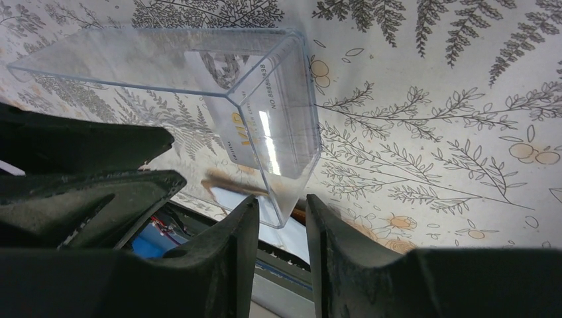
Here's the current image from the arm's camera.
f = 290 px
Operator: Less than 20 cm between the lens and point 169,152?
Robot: No.
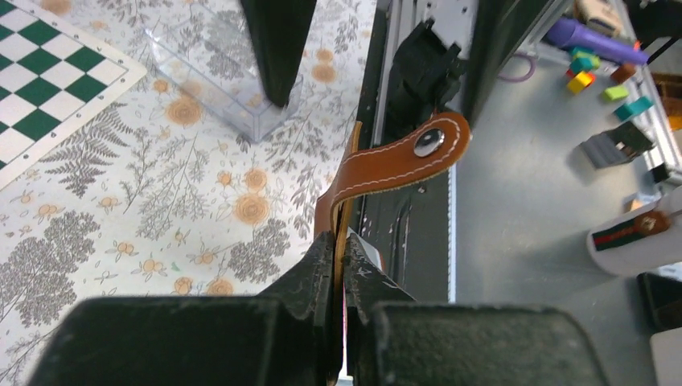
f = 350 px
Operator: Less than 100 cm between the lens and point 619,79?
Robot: Yes.
